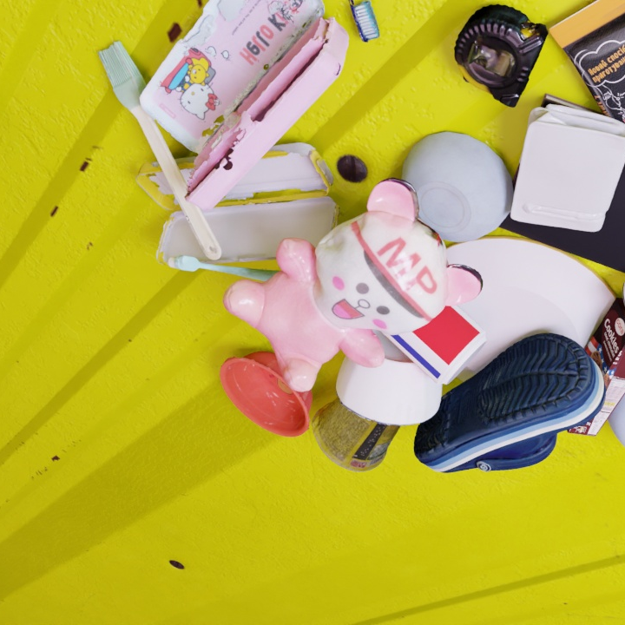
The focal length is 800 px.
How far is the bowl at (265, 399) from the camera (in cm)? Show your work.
Edges: (229, 358), (303, 433)
True size ≈ 13.0 cm
Size in pixels = √((303 − 229)² + (433 − 358)²) = 105 px
Depth = focal length × true size / size in pixels = 800 × 13.0 / 105 = 99.0 cm
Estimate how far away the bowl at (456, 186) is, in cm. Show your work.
Edges: (401, 177), (511, 177)
True size ≈ 9.8 cm
Size in pixels = 511 − 401 = 110 px
Depth = focal length × true size / size in pixels = 800 × 9.8 / 110 = 71.3 cm
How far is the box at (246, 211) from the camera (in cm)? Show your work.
Edges: (160, 235), (337, 206)
True size ≈ 17.5 cm
Size in pixels = √((337 − 160)² + (235 − 206)²) = 179 px
Depth = focal length × true size / size in pixels = 800 × 17.5 / 179 = 78.2 cm
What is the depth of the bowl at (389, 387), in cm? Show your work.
Edges: (336, 391), (442, 391)
True size ≈ 11.3 cm
Size in pixels = 442 − 336 = 106 px
Depth = focal length × true size / size in pixels = 800 × 11.3 / 106 = 85.3 cm
